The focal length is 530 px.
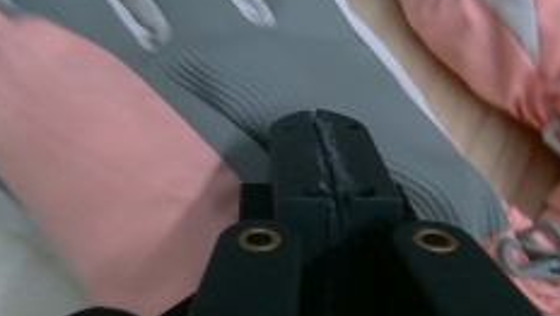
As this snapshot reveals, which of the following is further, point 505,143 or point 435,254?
point 505,143

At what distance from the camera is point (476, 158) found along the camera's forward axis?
0.533ft

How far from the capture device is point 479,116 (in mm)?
167

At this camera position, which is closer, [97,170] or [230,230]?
[230,230]

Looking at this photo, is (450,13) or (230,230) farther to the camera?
(450,13)

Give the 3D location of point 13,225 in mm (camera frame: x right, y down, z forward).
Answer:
(-64, 16, 124)

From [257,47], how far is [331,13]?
29 mm

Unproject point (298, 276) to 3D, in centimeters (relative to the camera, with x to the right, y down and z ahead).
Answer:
(0.2, 1.4, 6.5)

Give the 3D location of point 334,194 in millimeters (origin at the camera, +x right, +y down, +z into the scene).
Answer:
(8, 6, 83)

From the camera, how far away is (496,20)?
5.61 inches

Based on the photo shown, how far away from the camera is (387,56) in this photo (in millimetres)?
159

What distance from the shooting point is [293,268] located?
67 millimetres

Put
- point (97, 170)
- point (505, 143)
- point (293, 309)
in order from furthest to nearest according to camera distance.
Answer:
point (505, 143) → point (97, 170) → point (293, 309)

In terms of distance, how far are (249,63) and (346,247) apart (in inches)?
2.86

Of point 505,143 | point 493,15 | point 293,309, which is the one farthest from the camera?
point 505,143

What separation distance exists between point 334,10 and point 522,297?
0.12 metres

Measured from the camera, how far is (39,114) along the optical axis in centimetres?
10.3

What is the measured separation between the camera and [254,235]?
75mm

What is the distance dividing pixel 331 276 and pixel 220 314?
0.03m

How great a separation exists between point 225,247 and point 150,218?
0.03 meters

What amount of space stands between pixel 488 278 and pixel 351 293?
0.02 meters

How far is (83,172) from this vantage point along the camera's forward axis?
0.10 m

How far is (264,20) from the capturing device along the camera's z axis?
154mm
